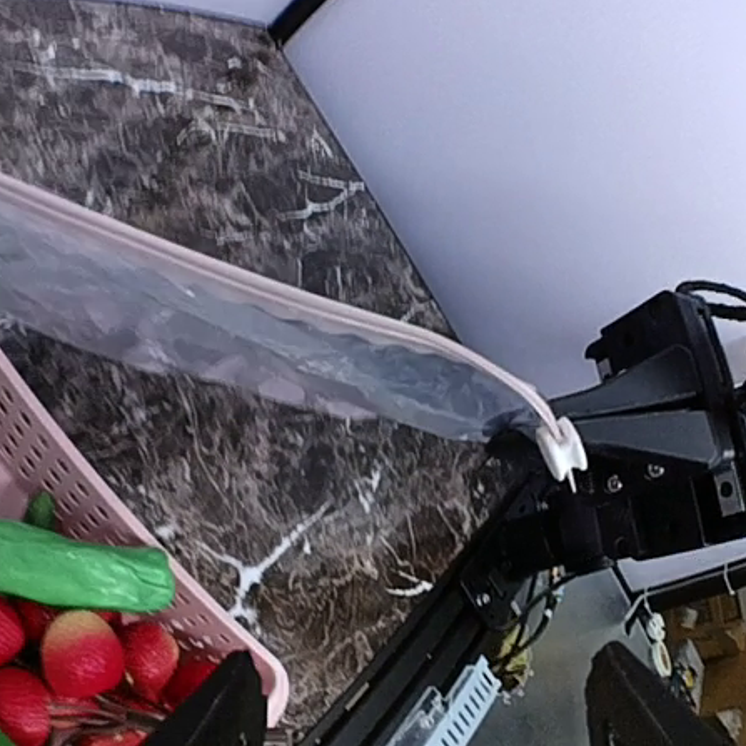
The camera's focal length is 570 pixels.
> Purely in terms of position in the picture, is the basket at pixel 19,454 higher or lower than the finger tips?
higher
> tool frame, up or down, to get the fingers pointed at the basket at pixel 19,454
down
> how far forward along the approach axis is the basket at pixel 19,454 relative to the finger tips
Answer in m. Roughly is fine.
around 0.15 metres
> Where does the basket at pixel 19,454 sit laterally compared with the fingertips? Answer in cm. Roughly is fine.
left by 21 centimetres
